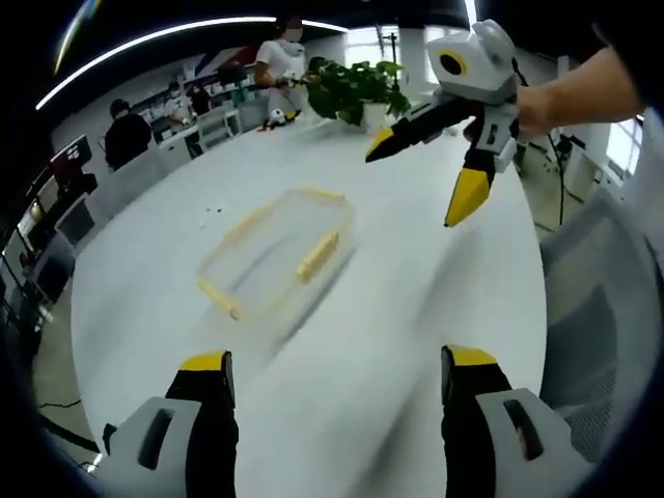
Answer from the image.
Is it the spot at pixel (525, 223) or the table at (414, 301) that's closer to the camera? That's the table at (414, 301).
